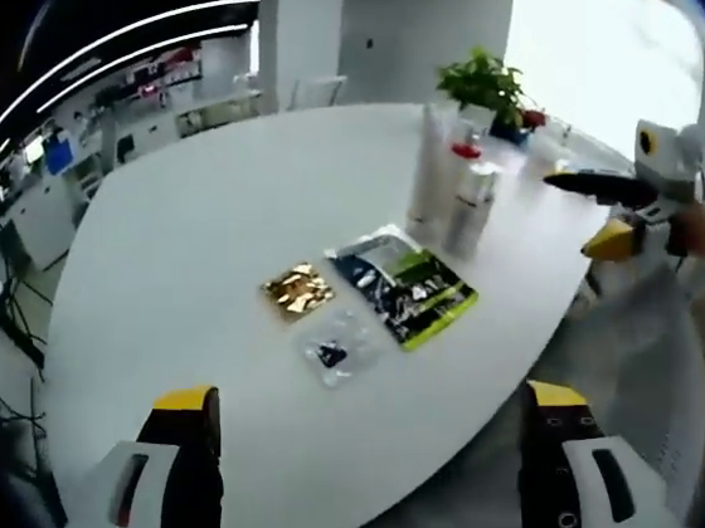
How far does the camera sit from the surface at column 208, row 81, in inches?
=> roughly 80.8 inches
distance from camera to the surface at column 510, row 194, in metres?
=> roughly 0.506 metres
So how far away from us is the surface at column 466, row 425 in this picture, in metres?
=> roughly 0.183 metres
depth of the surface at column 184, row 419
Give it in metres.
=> roughly 0.069 metres
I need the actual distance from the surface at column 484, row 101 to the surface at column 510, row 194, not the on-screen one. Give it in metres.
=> roughly 0.495 metres
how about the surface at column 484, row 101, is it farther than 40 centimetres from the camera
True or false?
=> true
